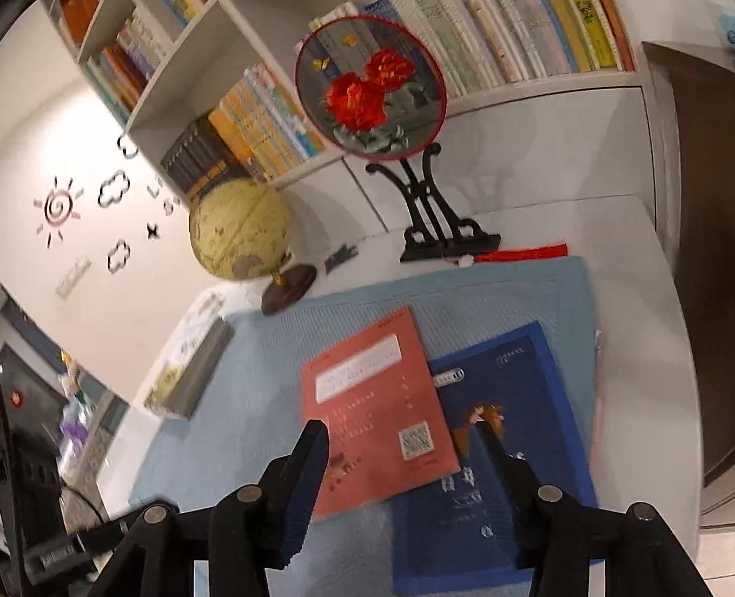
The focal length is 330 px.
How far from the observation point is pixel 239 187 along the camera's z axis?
534mm

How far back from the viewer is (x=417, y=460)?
0.265 m

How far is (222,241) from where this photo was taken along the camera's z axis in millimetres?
517

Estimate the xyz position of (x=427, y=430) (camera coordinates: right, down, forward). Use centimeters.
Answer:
(5.4, 11.9, 28.1)

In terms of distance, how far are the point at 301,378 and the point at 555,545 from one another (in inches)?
16.59

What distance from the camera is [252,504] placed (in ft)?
0.226

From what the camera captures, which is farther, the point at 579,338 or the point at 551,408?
the point at 579,338

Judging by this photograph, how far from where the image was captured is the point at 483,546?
184 mm

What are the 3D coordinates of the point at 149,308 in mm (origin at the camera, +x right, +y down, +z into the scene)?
(-1266, 12, 1632)

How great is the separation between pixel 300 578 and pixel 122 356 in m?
1.807

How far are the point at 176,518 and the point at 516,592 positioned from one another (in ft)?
0.749

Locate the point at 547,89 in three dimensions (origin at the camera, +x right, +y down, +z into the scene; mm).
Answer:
(229, -294, 336)

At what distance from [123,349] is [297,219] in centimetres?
150.2

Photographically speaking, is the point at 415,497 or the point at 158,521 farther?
the point at 415,497

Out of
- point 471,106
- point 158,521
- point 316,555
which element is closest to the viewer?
point 158,521

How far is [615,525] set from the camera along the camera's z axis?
5.0 cm

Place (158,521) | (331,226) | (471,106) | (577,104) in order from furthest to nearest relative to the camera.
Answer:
1. (331,226)
2. (471,106)
3. (577,104)
4. (158,521)

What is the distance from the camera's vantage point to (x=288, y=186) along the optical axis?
64.8 centimetres

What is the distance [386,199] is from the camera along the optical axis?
594 millimetres

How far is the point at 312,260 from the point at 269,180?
0.714 feet

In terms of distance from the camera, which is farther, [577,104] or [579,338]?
[577,104]

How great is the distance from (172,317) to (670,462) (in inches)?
83.41

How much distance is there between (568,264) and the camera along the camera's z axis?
34.0cm
